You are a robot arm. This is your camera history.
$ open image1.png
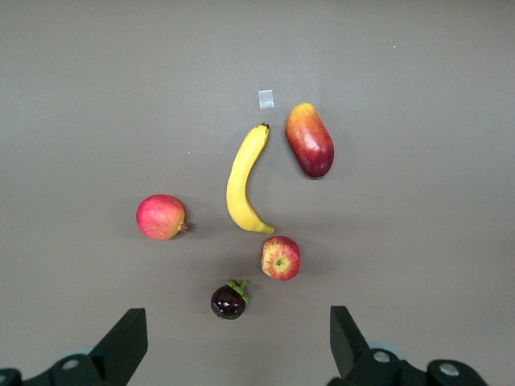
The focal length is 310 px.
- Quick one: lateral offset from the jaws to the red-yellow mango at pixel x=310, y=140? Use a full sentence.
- The left-right offset of the red-yellow mango at pixel x=310, y=140 with respect to the end effector is 3.4 in to the right.
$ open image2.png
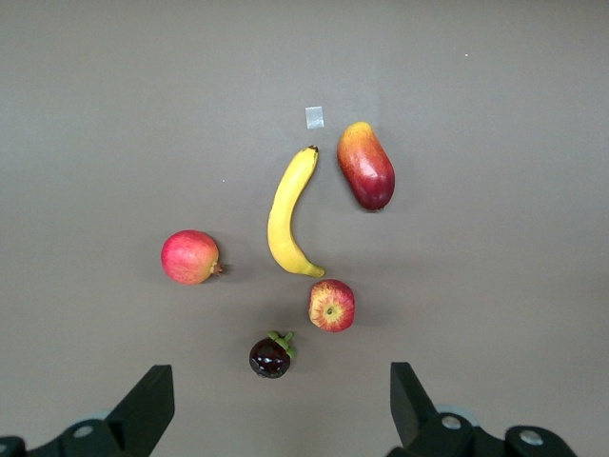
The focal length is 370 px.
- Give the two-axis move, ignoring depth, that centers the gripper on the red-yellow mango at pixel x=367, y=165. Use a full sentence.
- The sideways and vertical offset from the gripper's axis to the red-yellow mango at pixel x=367, y=165 is 3.5 in to the right and 4.8 in up.
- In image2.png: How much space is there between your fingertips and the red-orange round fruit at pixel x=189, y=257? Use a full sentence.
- Measured at the fingertips, my distance to the red-orange round fruit at pixel x=189, y=257 is 14.3 in.
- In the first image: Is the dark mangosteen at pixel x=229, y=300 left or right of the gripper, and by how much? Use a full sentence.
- The left/right displacement of the dark mangosteen at pixel x=229, y=300 relative to the tool tip is 1.7 in to the left.
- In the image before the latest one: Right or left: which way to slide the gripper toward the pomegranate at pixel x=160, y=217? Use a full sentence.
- With the gripper as reference, the pomegranate at pixel x=160, y=217 sits to the left.
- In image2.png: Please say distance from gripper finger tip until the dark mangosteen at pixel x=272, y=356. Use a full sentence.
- The distance separating the dark mangosteen at pixel x=272, y=356 from the fingertips is 15.3 in.
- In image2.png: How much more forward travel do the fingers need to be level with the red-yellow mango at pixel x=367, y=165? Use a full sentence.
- The forward offset of the red-yellow mango at pixel x=367, y=165 from the gripper's fingertips along the gripper's pointing direction is 13.1 in.
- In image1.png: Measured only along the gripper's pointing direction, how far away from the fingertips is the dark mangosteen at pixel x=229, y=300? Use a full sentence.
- The approach-axis offset between the TCP and the dark mangosteen at pixel x=229, y=300 is 14.1 in.
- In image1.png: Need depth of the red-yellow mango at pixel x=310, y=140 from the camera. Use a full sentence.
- From the lens, the red-yellow mango at pixel x=310, y=140 is about 19.1 in away.
